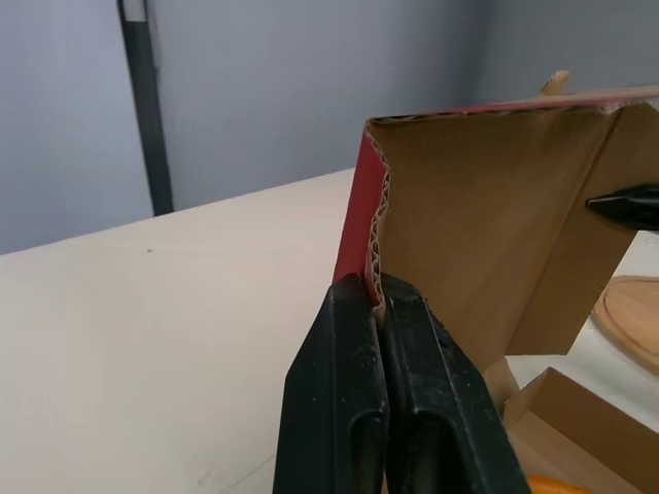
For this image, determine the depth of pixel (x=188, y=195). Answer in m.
0.804 m
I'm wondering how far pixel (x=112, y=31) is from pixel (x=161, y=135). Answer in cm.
17.2 cm
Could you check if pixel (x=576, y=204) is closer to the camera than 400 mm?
yep
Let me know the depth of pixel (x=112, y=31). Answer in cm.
59.2 cm
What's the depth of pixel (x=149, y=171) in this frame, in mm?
729 mm
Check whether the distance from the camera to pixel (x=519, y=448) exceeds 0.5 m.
nope
